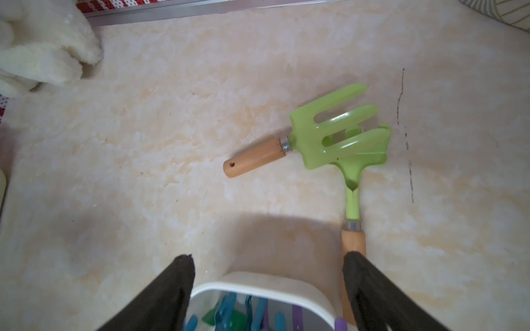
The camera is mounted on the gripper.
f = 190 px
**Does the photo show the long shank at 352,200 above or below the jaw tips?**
above

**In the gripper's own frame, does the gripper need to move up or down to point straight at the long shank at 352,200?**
down

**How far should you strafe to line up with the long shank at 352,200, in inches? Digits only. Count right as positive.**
3.6

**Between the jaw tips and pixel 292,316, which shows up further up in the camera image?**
the jaw tips

